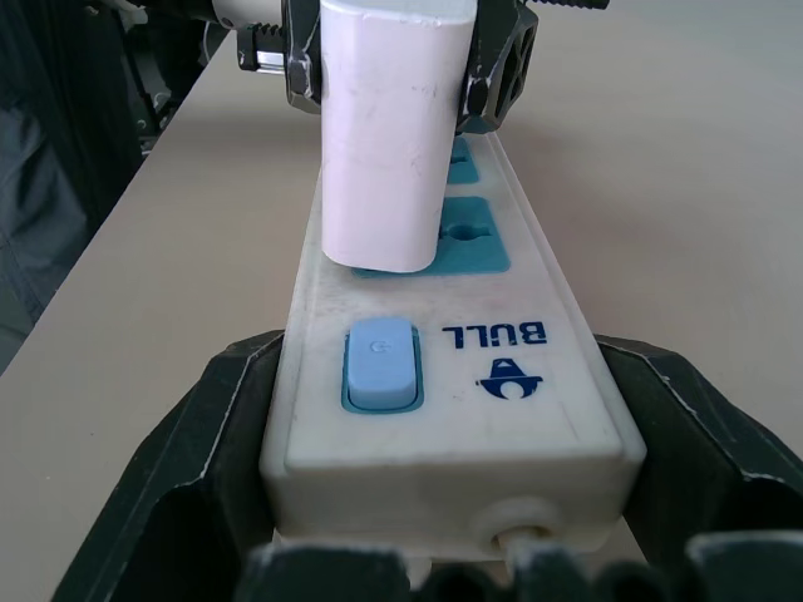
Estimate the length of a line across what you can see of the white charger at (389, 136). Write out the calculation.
Real span ≈ 2.2 cm
Edge pixels: (321, 136), (453, 136)
Span in pixels = 453 - 321 = 132 px
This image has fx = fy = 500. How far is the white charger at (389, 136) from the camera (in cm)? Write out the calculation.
Distance = focal length · real span / span in pixels = 500 · 2.2 / 132 = 8.3 cm
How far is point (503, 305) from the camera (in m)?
0.089
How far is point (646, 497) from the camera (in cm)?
7.0
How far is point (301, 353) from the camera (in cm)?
8.3
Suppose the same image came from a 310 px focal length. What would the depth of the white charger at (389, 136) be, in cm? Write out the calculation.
Distance = focal length · real span / span in pixels = 310 · 2.2 / 132 = 5.2 cm
